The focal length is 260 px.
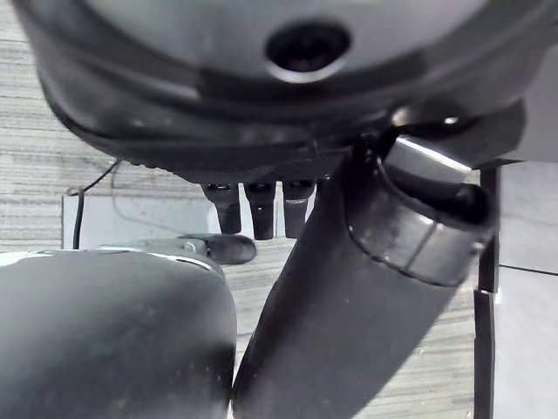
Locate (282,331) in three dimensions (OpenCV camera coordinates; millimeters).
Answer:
(-3, 36, 85)

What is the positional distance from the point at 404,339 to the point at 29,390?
9.1 cm

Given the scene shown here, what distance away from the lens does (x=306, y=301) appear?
72 mm

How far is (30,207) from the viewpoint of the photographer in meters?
0.551

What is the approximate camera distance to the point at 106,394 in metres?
0.073

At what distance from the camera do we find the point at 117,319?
9.2 cm

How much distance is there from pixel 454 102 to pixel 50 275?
0.459 feet

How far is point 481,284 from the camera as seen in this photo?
0.753 meters

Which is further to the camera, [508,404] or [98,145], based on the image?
[508,404]

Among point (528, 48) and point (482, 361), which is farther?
point (482, 361)

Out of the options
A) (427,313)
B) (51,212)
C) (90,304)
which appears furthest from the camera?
(51,212)

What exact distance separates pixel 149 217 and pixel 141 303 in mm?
557

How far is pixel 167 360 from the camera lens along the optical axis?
98 mm

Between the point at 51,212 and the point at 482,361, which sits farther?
the point at 482,361

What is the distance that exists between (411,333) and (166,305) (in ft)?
0.313

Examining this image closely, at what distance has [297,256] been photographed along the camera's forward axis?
76mm

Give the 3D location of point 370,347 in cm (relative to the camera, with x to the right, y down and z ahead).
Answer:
(2.0, 3.2, 6.7)

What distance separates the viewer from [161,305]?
0.110 metres

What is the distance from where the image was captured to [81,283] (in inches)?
3.94

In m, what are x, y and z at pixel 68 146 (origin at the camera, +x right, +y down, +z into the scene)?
(-0.479, -0.161, 0.556)

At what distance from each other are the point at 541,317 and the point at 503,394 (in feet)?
0.837

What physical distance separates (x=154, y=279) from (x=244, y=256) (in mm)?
390

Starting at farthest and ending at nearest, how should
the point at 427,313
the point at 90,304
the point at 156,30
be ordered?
the point at 90,304 > the point at 427,313 > the point at 156,30
